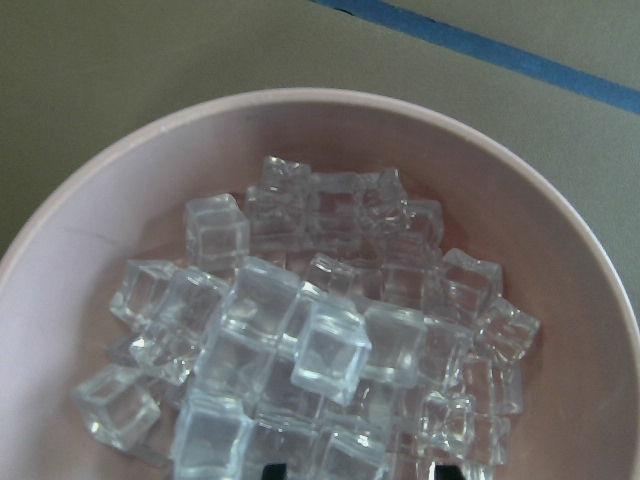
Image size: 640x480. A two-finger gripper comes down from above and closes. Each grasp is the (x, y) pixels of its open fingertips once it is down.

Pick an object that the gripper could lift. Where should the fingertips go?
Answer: [[265, 323], [382, 367]]

